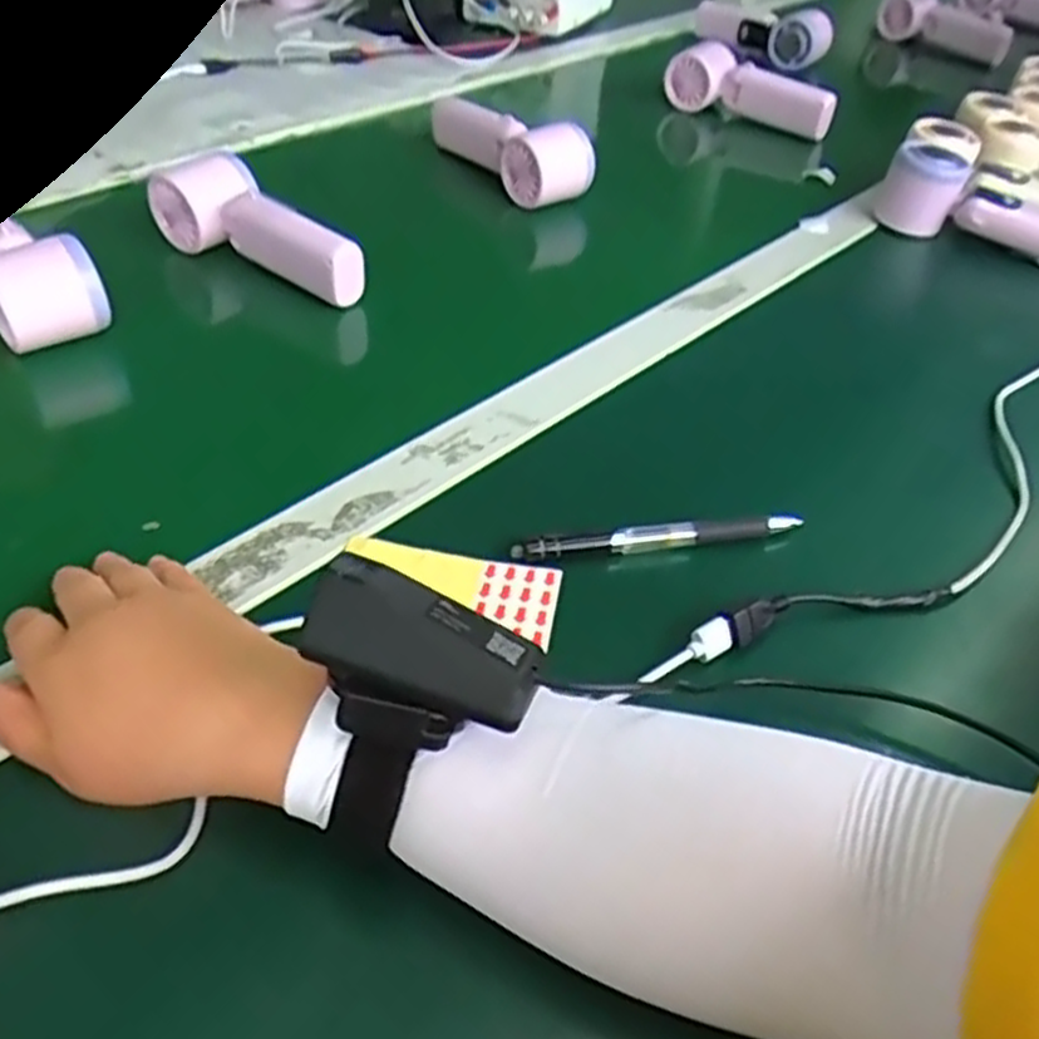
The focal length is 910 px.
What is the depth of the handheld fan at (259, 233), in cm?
59.7
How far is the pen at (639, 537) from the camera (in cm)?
43.1
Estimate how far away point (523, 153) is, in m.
0.726
